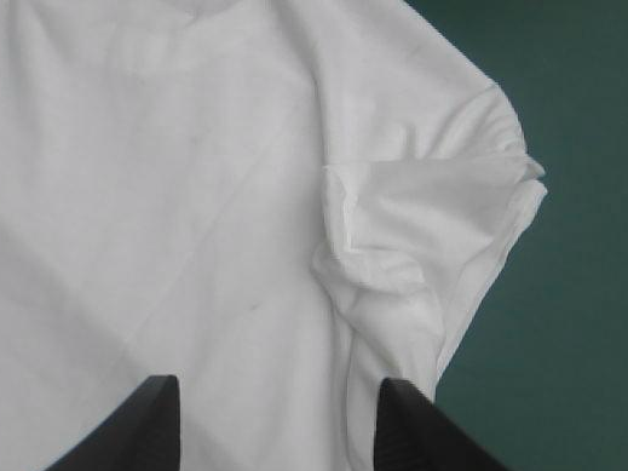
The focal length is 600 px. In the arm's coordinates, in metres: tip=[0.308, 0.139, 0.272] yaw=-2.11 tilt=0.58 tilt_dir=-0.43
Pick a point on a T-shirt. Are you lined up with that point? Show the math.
T-shirt: at (265, 202)
Going straight down, the gripper lands at: (294, 403)
Error right in the image ≈ -0.017 m
Error up in the image ≈ 0.105 m
Image right, in the arm's axes = (cos(yaw), sin(yaw)) = (cos(-2.11), sin(-2.11)) = (-0.513, -0.858)
Image up, in the arm's axes = (-sin(yaw), cos(yaw)) = (0.858, -0.513)
Move = error right * image right + error up * image up = -0.017 * (-0.513, -0.858) + 0.105 * (0.858, -0.513) = (0.099, -0.039) m
Target = tip + move = (0.308, 0.139) + (0.099, -0.039) = (0.407, 0.100) m
Distance to move = sqrt(0.099^2 + (-0.039)^2) = 0.106 m
Lined up (within 0.02 m)? 0.106 >= 0.02, so no
